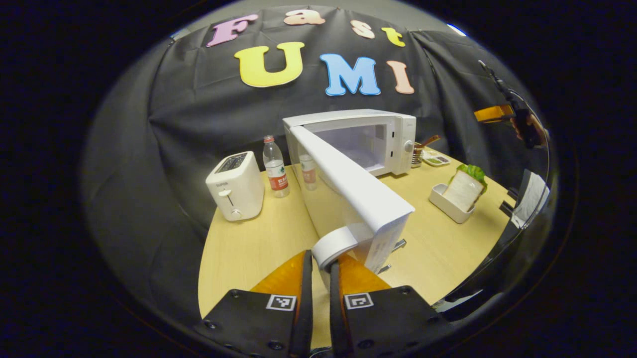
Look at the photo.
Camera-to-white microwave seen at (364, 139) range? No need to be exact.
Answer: About 65 centimetres.
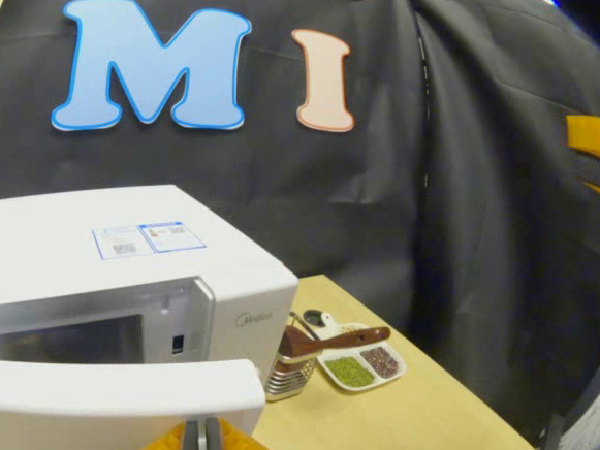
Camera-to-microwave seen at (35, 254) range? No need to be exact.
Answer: About 20 centimetres.
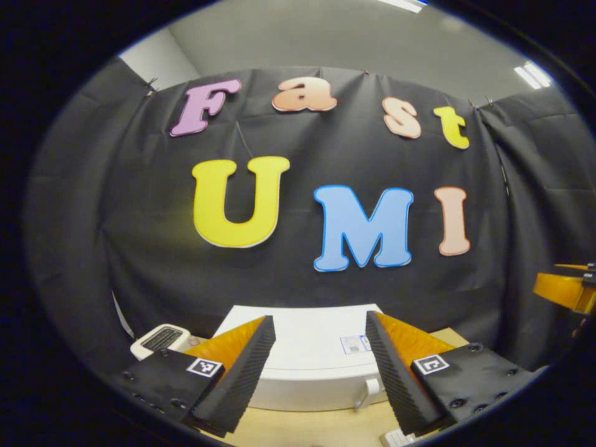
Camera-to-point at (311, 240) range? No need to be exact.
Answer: About 63 centimetres.
